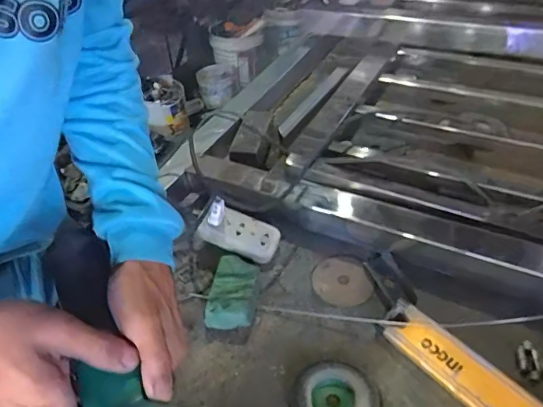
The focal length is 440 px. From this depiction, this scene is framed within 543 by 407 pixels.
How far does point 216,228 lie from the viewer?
62.3cm

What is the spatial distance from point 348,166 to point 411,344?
30.6cm

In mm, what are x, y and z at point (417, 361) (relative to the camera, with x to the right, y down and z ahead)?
(166, 181, 490)

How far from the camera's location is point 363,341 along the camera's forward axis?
53.2 centimetres

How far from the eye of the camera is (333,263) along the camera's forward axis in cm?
63.3

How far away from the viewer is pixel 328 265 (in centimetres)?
62.9

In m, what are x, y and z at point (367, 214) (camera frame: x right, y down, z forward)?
(0.137, 0.018, 0.627)

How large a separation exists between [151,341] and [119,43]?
264 mm

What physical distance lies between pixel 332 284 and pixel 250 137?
0.323 m

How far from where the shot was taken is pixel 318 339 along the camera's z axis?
1.758ft

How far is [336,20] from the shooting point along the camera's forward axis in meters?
1.163

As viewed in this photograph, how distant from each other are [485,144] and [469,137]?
3.2cm

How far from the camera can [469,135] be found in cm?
80.7

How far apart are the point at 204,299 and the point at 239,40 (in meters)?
2.295

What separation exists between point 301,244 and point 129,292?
0.381 m

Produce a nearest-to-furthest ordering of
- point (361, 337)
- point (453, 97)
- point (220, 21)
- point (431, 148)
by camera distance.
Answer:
point (361, 337)
point (431, 148)
point (453, 97)
point (220, 21)

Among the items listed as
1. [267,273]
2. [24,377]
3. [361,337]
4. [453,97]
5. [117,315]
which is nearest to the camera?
[24,377]

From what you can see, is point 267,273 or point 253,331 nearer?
point 253,331

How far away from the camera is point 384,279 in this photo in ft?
1.956

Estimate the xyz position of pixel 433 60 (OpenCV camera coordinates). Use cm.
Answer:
(37.8, -33.2, 105.7)

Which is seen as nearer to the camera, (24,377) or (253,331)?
(24,377)

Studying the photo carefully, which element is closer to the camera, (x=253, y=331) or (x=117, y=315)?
(x=117, y=315)

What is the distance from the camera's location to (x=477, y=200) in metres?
0.671
